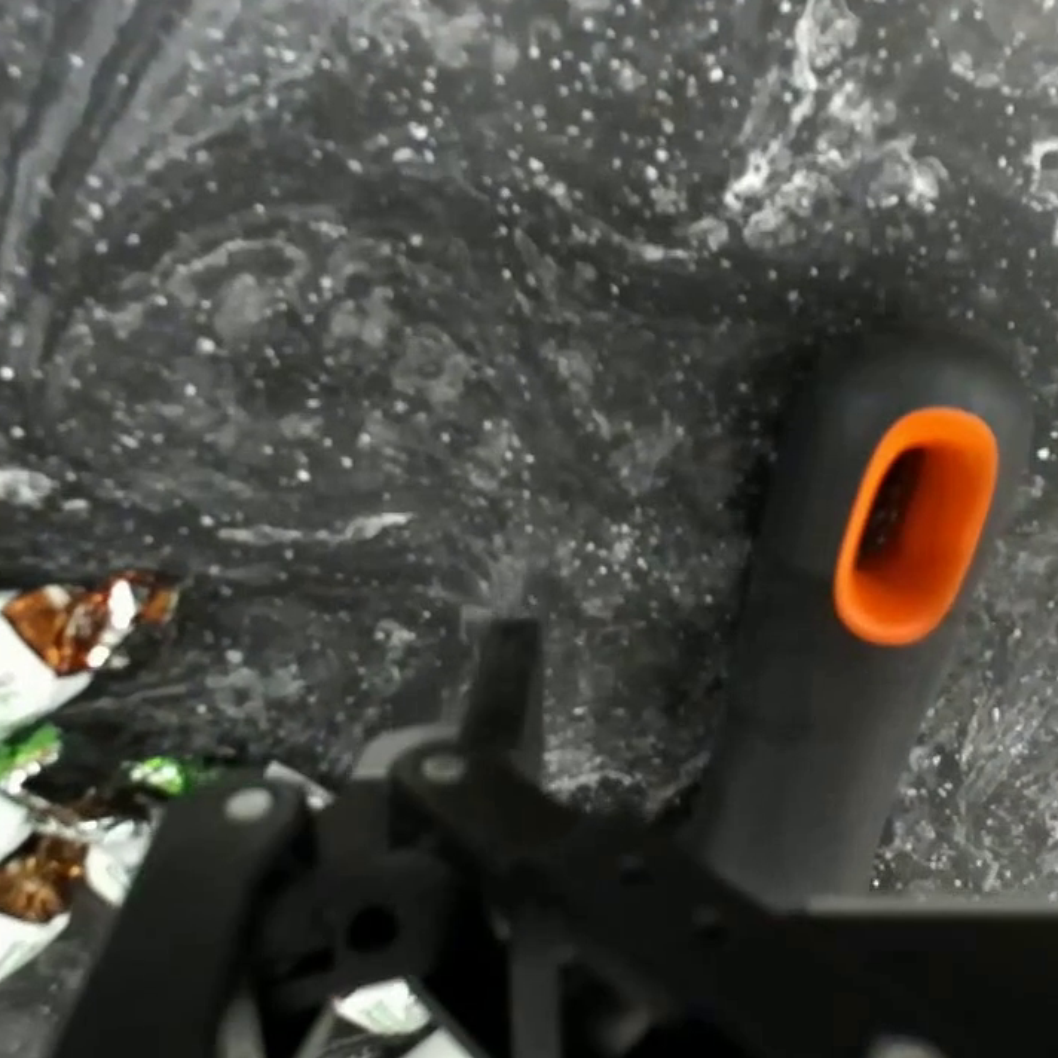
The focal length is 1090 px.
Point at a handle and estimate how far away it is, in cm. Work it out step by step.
Position in the image: (815, 699)
Opposite edges: (747, 576), (949, 652)
Size in the image = sqrt((949 - 747)^2 + (652 - 576)^2) = 216 px
Actual size: about 3.2 cm
Depth = focal length * actual size / size in the image = 1090 * 3.2 / 216 = 16.1 cm
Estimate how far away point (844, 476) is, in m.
0.150
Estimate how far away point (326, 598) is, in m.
0.174
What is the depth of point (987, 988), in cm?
8.6
